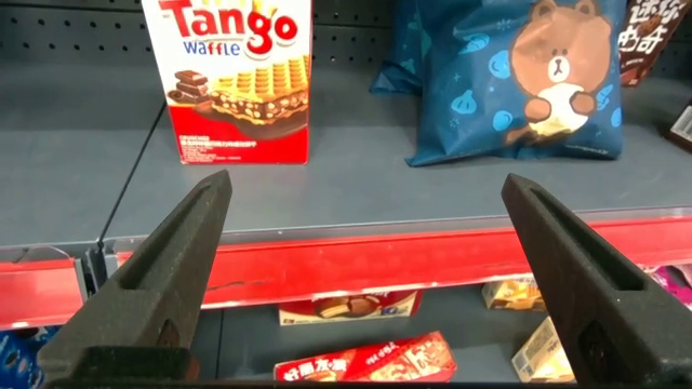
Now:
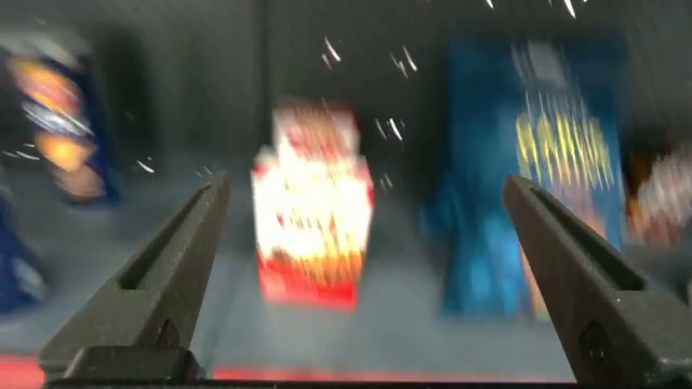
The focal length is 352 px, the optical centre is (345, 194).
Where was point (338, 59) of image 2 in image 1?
out of view
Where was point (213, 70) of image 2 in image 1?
out of view
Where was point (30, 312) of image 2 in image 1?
out of view
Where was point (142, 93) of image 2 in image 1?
out of view
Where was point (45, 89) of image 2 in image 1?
out of view
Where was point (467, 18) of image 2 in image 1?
out of view
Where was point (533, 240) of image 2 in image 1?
on the gripper
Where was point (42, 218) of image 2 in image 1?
out of view
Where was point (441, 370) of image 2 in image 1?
[428, 209]
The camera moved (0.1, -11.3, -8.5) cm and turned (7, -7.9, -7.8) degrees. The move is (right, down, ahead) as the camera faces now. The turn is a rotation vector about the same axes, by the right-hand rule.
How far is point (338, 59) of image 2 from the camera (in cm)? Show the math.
In image 1: out of view, so can't triangulate
Estimated depth ≈ 47.7 cm
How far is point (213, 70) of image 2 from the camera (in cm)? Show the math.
In image 1: out of view, so can't triangulate
Estimated depth ≈ 48.0 cm
